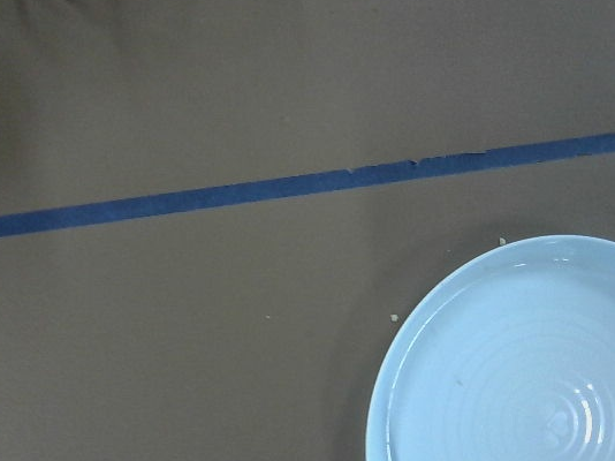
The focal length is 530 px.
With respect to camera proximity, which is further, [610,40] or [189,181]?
[610,40]

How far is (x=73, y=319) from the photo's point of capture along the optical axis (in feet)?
0.815

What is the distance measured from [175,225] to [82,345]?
70 mm

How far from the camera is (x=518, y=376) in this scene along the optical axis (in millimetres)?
255

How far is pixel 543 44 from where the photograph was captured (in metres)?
0.273

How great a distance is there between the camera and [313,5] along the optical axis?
0.265m

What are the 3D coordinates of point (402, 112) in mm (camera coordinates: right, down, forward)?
(47, -58, 265)

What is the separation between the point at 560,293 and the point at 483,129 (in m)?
0.089

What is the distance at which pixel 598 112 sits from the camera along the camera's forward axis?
0.898ft

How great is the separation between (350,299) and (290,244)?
0.039 metres

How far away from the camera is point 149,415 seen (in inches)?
9.79

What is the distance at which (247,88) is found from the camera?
0.260m

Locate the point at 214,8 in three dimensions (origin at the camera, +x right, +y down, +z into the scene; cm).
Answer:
(-4.5, -10.7, 26.1)

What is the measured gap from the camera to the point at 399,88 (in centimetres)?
26.6

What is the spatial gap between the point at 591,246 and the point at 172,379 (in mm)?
208

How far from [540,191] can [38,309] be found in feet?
0.817

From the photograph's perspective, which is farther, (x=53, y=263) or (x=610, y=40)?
(x=610, y=40)

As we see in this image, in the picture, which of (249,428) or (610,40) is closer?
(249,428)

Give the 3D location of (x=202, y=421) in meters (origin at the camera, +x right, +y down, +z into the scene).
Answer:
(-0.050, 0.090, 0.250)

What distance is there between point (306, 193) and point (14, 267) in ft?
0.458

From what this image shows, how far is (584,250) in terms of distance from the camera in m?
0.254
